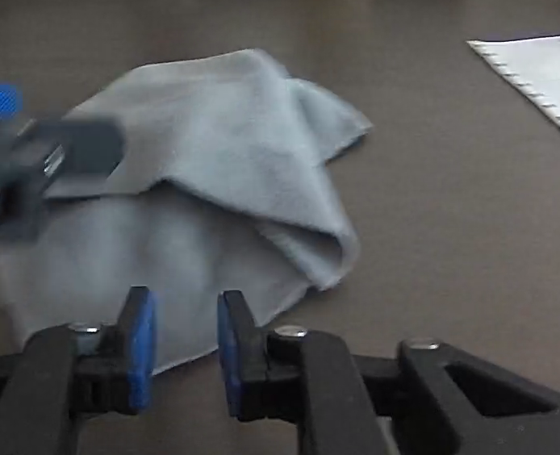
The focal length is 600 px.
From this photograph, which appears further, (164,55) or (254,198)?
(164,55)

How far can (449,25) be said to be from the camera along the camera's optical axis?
370mm

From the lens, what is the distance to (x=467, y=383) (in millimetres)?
86

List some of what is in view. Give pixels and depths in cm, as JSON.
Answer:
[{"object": "towel", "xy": [227, 153], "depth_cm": 20.1}]

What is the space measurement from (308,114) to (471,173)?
2.89 inches

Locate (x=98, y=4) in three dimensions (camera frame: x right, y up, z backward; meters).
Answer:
(-0.140, 0.174, -0.430)

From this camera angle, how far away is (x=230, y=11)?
15.62 inches

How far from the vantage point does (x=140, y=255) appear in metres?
0.18

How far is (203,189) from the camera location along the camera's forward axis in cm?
18.8

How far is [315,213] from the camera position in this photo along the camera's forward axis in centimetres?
19.4

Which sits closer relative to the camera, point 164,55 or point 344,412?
point 344,412

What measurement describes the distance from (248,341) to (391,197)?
0.14 metres

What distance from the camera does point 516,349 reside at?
0.564 feet

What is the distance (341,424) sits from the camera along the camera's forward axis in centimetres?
7.2

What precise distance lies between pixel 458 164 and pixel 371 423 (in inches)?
7.61

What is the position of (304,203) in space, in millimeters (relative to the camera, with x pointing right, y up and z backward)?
(8, 8, -196)

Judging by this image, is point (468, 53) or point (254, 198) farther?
point (468, 53)

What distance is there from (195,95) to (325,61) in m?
0.13
